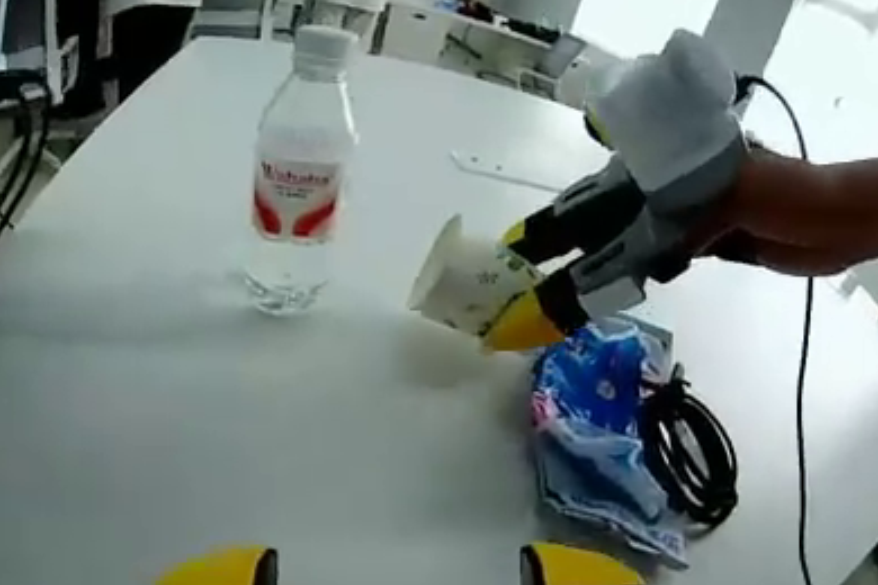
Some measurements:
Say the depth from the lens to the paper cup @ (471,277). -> 26.4 centimetres.
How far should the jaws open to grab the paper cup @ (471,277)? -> 5.4 centimetres.
